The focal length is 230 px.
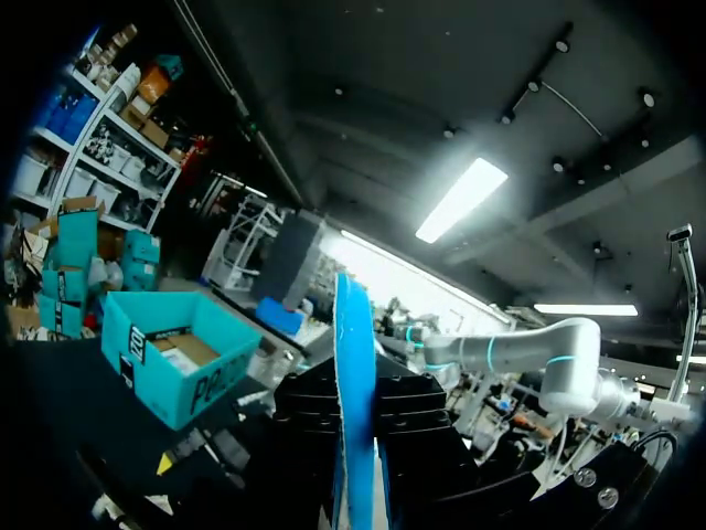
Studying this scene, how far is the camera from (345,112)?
246.7cm

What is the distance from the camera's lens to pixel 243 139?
2.940 meters

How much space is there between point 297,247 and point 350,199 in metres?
3.239

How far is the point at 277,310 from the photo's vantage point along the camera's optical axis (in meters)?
1.458

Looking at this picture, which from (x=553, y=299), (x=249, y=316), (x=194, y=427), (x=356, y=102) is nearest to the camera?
(x=194, y=427)

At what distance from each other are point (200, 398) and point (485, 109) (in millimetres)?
2552

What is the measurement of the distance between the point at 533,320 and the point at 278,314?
205.67 inches

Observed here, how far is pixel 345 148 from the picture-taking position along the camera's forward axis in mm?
3212

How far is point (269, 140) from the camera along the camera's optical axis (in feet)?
10.042

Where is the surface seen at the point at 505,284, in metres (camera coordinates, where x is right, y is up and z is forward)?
(3.099, -0.264, 4.283)

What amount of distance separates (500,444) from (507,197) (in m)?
2.678

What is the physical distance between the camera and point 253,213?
3.887 metres

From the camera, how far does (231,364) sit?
19.66 inches

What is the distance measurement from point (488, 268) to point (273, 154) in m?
4.499

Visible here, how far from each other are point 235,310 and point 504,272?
4.351 m

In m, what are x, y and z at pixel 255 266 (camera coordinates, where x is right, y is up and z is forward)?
(-1.910, 0.096, 3.940)

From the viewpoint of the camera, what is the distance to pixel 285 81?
2.191 metres

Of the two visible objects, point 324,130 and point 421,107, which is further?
point 324,130

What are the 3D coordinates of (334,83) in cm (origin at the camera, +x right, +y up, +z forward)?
(-30.0, 220.1, 205.4)

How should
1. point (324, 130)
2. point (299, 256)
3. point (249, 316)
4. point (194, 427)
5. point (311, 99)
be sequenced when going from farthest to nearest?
point (324, 130) > point (311, 99) > point (299, 256) > point (249, 316) > point (194, 427)

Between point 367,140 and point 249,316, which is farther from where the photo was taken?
point 367,140

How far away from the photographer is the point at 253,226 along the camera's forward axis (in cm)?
374.3

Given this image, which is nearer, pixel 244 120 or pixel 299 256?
pixel 299 256
